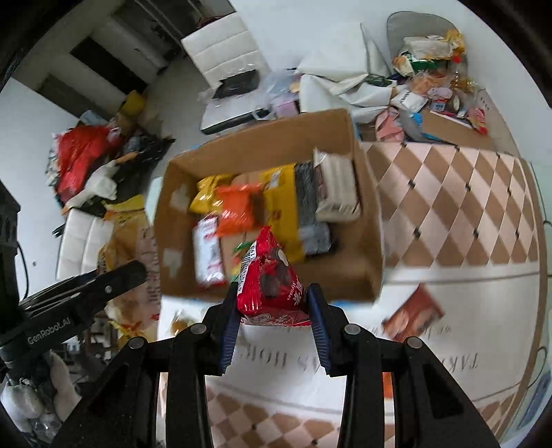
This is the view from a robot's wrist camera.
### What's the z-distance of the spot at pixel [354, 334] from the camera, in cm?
7.3

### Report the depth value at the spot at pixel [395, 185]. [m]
0.301

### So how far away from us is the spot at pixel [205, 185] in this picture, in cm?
38.4

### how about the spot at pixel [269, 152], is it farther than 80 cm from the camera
No.

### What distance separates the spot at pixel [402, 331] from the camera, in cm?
24.2

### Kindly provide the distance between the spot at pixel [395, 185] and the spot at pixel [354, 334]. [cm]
30.7

